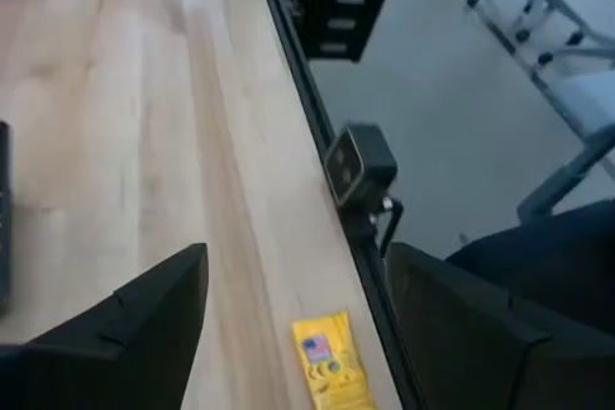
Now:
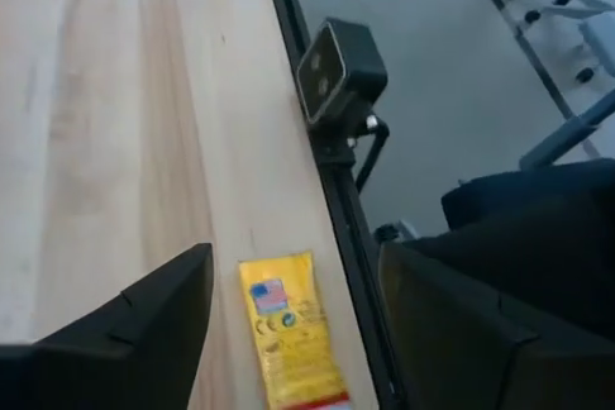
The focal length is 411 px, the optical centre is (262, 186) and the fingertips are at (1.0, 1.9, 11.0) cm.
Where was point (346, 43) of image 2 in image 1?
[362, 144]
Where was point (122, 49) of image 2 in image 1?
[185, 154]
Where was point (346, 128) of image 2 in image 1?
[367, 208]
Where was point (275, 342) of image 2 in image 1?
[324, 384]
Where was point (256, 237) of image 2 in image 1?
[303, 301]
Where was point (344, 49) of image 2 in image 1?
[361, 149]
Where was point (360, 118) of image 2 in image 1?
[377, 200]
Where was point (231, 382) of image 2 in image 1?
out of view
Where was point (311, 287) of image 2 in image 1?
[349, 340]
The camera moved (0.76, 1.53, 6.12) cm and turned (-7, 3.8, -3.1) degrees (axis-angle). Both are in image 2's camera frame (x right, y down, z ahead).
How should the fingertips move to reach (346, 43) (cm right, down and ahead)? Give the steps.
In image 1: (362, 144)
Lens distortion: small
Corrected for the turn = (362, 144) rotated by (7, -3.8, 3.1) degrees = (339, 98)
Parallax in y = 98 − 43 = 55 px
Pixels from centre = 98 − 186 = -88 px
Depth = (focal length × move down − pixels from centre × move ahead) ÷ parallax = (411 × 1.53 − (-88) × 6.12) ÷ 55 = (628.83 − (-538.56)) ÷ 55 = 1167.39 ÷ 55 = 21.2 cm
Right of the camera = (x − centre x) × depth ÷ focal length = (346 − 262) × 21.2 ÷ 411 = 4.3 cm
Down from the camera = (y − centre y) × depth ÷ focal length = (43 − 186) × 21.2 ÷ 411 = -7.4 cm
From the fingertips = (right, down, depth) − fingertips = (4.3, -7.4, 21.2) − (1.0, 1.9, 11.0) = (3.3, -9.3, 10.2) cm
Between the fingers? no
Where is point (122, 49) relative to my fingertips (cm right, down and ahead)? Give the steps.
In image 1: (185, 154)
Lens distortion: small
Corrected for the turn = (185, 154) rotated by (7, -3.8, 3.1) degrees = (158, 97)
Parallax in y = 97 − 49 = 48 px
Pixels from centre = 97 − 186 = -89 px
Depth = (focal length × move down − pixels from centre × move ahead) ÷ parallax = (411 × 1.53 − (-89) × 6.12) ÷ 48 = (628.83 − (-544.68)) ÷ 48 = 1173.51 ÷ 48 = 24.4 cm
Right of the camera = (x − centre x) × depth ÷ focal length = (122 − 262) × 24.4 ÷ 411 = -8.3 cm
Down from the camera = (y − centre y) × depth ÷ focal length = (49 − 186) × 24.4 ÷ 411 = -8.1 cm
From the fingertips = (right, down, depth) − fingertips = (-8.3, -8.1, 24.4) − (1.0, 1.9, 11.0) = (-9.3, -10.0, 13.4) cm
Between the fingers? no
